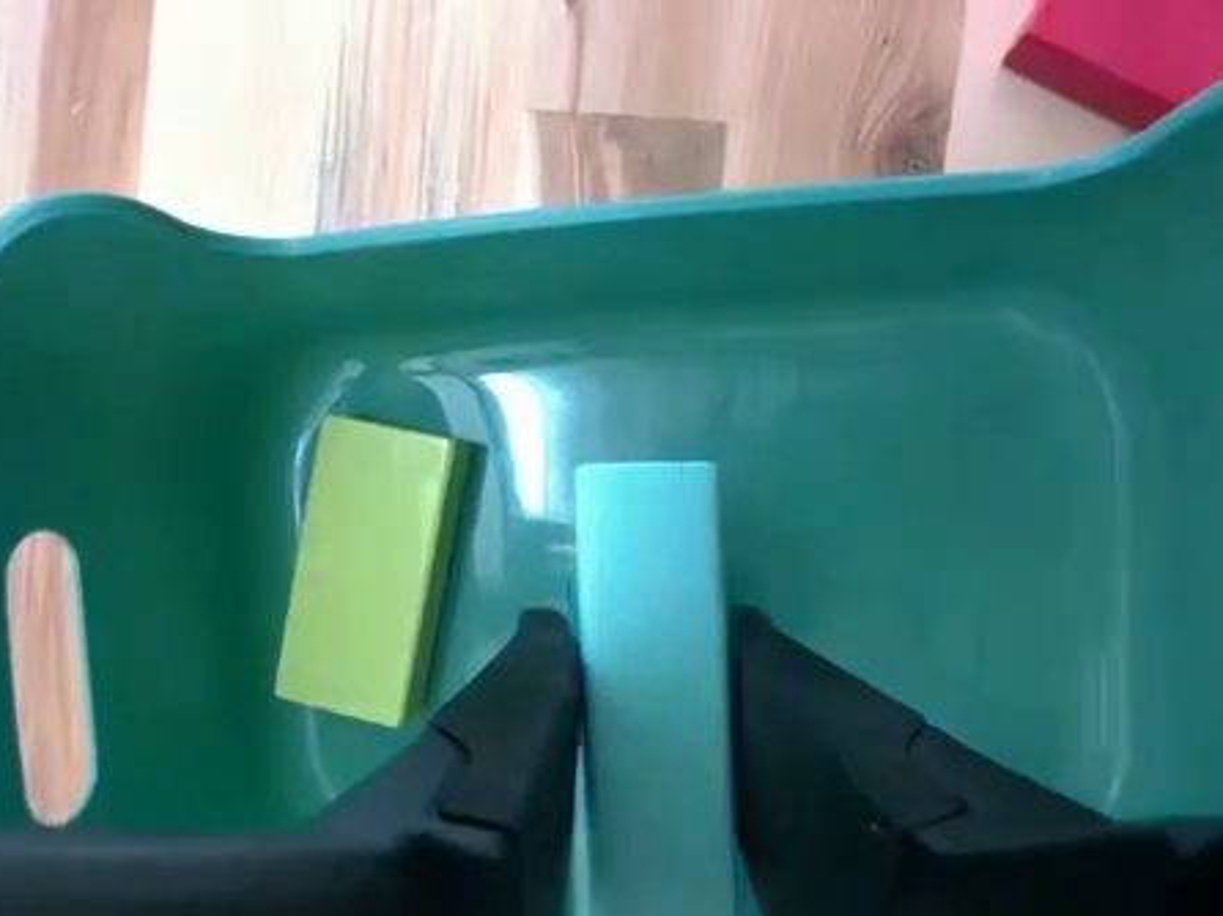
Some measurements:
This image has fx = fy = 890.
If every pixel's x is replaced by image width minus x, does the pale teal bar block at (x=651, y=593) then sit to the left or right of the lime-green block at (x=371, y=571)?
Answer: left
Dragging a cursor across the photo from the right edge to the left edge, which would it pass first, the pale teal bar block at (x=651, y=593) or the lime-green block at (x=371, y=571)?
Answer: the pale teal bar block
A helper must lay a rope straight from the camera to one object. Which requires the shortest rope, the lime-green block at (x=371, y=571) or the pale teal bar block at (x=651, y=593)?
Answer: the pale teal bar block
